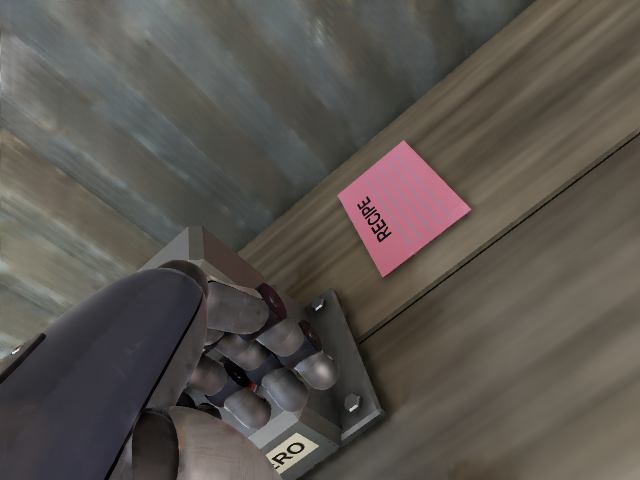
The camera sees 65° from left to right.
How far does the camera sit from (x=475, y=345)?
279mm

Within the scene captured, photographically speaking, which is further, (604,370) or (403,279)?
(403,279)

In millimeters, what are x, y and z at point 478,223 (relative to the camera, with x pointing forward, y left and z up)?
(333, -104, 11)

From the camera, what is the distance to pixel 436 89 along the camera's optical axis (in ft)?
1.53

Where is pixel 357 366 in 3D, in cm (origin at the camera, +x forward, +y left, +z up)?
(31.2, -2.3, -7.8)

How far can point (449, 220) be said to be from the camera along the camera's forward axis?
0.35m

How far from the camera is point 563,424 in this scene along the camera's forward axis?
22.7 cm

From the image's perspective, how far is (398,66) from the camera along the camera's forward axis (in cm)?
49.6

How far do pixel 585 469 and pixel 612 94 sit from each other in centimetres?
23.5

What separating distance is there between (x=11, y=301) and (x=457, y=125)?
0.49 meters

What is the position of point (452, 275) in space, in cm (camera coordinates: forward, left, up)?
(32.0, -8.4, -2.2)

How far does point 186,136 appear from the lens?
0.47 m

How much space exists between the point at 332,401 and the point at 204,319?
7.84 inches

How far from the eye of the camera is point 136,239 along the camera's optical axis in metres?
0.53

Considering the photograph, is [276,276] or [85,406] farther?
[276,276]

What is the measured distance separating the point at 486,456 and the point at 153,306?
193mm

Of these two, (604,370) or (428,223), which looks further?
(428,223)

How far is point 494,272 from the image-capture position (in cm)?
30.1

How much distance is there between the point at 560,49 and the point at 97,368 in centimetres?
40.8

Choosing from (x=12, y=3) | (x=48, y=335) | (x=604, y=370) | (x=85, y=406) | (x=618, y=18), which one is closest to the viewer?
(x=85, y=406)

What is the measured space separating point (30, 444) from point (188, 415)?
2.9 cm

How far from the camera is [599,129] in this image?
0.32m

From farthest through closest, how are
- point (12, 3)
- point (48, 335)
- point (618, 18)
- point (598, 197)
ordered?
1. point (12, 3)
2. point (618, 18)
3. point (598, 197)
4. point (48, 335)
